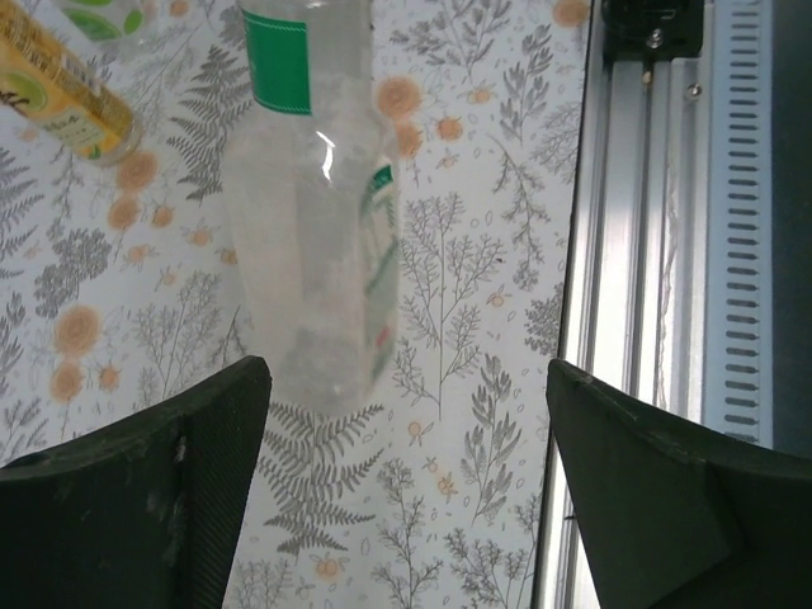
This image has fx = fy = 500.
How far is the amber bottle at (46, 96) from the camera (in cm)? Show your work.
Physical size ≈ 5.7 cm
Edge pixels: (28, 117), (79, 61)
Apparent size = sqrt((79 - 28)^2 + (117 - 61)^2) = 76 px
Depth = focal length * physical size / apparent size = 500 * 5.7 / 76 = 37.5 cm
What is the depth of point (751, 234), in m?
0.34
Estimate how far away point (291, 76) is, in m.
0.15
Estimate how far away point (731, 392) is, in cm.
31.7
